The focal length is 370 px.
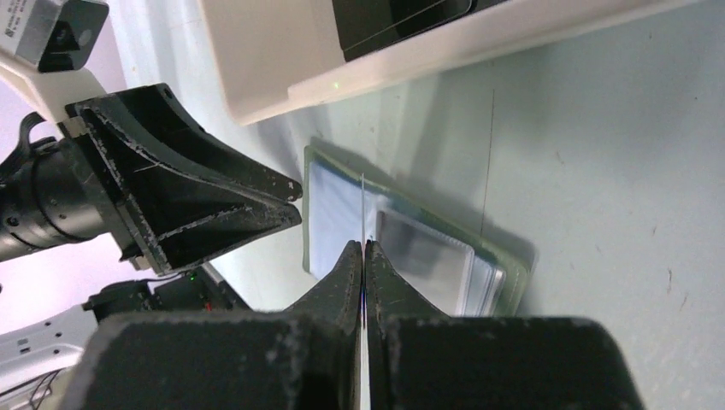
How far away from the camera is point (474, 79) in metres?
0.14

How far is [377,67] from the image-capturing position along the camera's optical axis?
103 millimetres

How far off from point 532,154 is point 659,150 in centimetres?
3.8

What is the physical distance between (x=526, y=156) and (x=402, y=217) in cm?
7.1

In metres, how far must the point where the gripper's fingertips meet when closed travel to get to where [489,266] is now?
0.06

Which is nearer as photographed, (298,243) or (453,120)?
(453,120)

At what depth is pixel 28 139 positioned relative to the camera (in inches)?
8.55

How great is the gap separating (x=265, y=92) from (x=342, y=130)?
0.163 feet

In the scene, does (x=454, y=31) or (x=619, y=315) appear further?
(x=619, y=315)

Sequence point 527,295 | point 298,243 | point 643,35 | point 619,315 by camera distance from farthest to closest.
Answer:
1. point 298,243
2. point 527,295
3. point 619,315
4. point 643,35

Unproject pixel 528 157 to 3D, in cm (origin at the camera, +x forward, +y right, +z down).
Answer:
(13.8, 6.1, -1.9)

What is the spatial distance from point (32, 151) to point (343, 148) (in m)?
0.18

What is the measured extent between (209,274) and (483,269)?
1.510 ft

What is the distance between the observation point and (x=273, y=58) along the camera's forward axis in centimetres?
19.3

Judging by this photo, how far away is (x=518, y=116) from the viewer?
0.14 m

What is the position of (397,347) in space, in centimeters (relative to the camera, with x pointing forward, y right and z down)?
(3.4, 0.3, 1.3)

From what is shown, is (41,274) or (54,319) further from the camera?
(41,274)

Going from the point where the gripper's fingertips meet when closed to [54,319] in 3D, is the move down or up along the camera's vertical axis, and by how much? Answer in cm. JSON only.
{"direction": "down", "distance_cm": 11.3}

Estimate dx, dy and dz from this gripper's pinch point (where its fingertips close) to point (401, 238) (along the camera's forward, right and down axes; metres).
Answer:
(0.045, 0.019, 0.000)

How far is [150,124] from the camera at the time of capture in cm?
23.5

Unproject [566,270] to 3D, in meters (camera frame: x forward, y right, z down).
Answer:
(0.138, 0.076, 0.024)

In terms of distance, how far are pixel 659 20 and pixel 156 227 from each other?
230 millimetres

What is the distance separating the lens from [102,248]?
2.421 ft

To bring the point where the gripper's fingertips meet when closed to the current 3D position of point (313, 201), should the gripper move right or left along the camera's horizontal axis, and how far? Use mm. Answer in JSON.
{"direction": "left", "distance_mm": 35}

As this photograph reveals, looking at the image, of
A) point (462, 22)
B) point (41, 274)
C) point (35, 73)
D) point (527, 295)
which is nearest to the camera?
point (462, 22)

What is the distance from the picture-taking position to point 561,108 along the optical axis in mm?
125

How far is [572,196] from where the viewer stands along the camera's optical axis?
130 millimetres
